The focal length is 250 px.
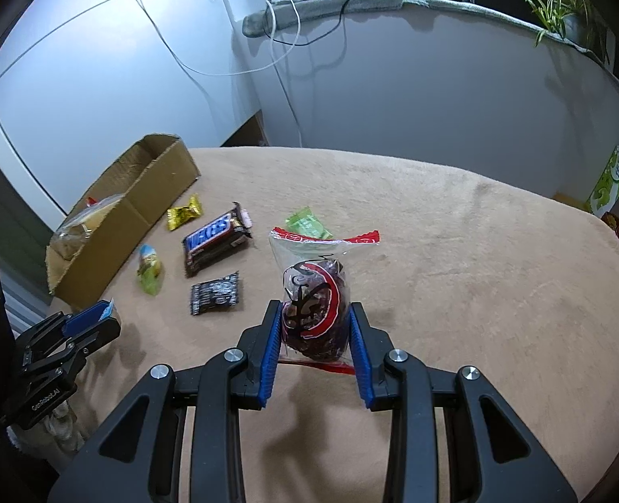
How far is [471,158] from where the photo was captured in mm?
532

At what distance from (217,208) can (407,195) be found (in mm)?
195

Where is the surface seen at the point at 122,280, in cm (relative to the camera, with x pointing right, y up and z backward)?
(-21.9, -3.6, -22.8)

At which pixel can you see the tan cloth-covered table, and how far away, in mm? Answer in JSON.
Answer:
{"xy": [471, 253], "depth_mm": 167}

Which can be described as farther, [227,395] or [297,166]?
[297,166]

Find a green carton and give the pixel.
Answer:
(609, 181)

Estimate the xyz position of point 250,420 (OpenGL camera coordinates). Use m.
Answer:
(-0.040, -0.113, -0.134)

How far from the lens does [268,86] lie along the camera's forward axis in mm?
620

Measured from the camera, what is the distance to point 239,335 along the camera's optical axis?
172 millimetres

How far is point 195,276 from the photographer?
0.211 metres

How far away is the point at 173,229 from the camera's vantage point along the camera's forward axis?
251 mm

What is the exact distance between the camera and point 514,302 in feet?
0.449

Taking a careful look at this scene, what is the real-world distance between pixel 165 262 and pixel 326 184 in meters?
0.186

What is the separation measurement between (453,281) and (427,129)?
1.780ft

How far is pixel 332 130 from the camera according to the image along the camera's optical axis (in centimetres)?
67.4

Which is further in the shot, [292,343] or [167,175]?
[167,175]

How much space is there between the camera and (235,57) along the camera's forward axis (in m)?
0.524

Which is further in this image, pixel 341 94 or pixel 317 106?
pixel 317 106

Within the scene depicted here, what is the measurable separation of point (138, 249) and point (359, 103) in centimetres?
60.6
